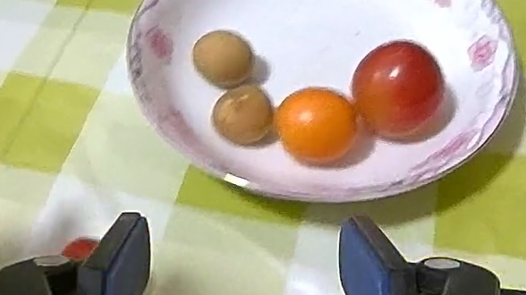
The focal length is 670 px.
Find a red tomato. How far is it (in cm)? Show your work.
Location: (397, 86)
Edge pixels: (364, 121), (430, 55)
Apparent size = √((430 - 364)² + (121 - 55)²) = 93 px
Physical size ≈ 4.0 cm
Depth = focal length × physical size / apparent size = 670 × 4.0 / 93 = 28.8 cm
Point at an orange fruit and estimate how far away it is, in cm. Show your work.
Location: (313, 118)
Edge pixels: (275, 126), (357, 126)
Apparent size = 357 - 275 = 82 px
Physical size ≈ 3.5 cm
Depth = focal length × physical size / apparent size = 670 × 3.5 / 82 = 28.6 cm
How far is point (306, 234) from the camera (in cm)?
27.3
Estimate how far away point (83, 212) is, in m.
0.28
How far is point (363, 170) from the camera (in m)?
0.28
